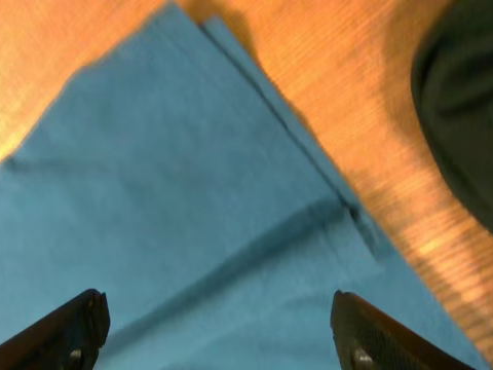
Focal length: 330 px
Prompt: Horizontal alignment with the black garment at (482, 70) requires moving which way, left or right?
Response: Right.

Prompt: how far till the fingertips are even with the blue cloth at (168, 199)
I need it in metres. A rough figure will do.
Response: About 0.15 m.

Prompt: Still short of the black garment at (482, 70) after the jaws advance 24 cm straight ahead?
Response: No.

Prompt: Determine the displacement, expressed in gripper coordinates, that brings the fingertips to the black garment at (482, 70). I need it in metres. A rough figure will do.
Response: 0.13 m right, 0.05 m up, 0.10 m forward.

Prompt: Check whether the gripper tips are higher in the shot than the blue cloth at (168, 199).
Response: No.

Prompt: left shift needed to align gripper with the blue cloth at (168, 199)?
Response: Yes.

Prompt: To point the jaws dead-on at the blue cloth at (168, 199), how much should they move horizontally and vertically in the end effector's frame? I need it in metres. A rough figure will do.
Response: 0.04 m left, 0.05 m down.

